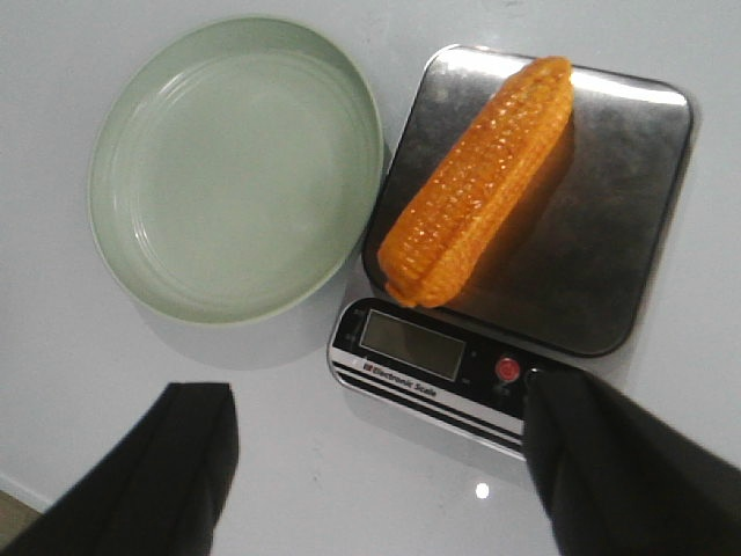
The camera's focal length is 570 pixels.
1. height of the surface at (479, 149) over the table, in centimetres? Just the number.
7.5
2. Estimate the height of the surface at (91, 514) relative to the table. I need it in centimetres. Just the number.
25.6
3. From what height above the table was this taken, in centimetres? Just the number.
32.4
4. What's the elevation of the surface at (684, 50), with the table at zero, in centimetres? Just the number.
0.0
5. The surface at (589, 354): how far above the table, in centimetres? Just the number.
3.6
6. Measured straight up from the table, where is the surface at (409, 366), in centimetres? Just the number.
2.3
